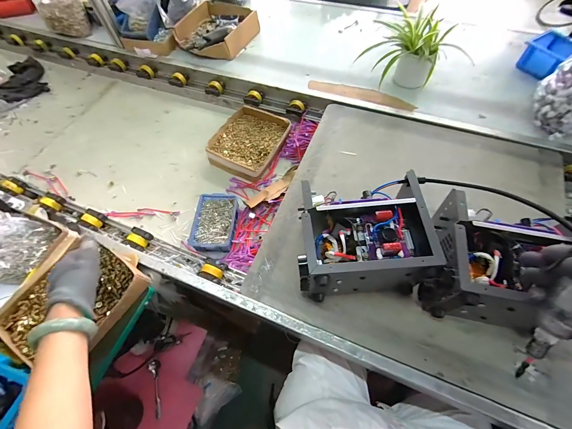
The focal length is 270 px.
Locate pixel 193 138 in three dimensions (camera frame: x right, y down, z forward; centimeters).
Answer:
(-29.6, -24.4, 87.5)

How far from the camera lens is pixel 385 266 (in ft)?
1.393

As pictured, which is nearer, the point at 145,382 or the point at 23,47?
the point at 145,382

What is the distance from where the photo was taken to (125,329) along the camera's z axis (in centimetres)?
52.8

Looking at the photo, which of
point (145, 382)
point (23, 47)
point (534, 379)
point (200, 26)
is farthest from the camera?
point (23, 47)

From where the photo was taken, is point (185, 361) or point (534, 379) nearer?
point (534, 379)

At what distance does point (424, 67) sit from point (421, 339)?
68.3 cm

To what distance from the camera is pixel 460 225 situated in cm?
43.6

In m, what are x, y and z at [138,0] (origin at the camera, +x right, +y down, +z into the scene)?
(-0.496, -0.720, 0.915)

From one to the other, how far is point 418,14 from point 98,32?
1108mm

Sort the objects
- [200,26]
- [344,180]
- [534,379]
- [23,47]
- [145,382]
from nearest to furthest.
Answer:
[534,379]
[344,180]
[145,382]
[200,26]
[23,47]

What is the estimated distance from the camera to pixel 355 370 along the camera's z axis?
0.599m

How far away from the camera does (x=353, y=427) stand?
43.8 cm

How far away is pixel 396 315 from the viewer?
0.511 m

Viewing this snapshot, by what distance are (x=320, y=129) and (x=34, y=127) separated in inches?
38.73

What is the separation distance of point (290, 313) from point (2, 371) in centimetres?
48.4

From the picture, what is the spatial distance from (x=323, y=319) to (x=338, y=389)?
152 mm

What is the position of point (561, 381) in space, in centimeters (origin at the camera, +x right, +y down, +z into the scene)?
(46.0, 27.9, 45.4)

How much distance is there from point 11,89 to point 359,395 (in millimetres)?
1512

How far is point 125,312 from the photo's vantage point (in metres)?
0.522

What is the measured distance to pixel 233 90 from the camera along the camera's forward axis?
90.7 centimetres

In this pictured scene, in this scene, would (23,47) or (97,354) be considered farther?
(23,47)

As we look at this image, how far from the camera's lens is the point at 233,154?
0.796 metres
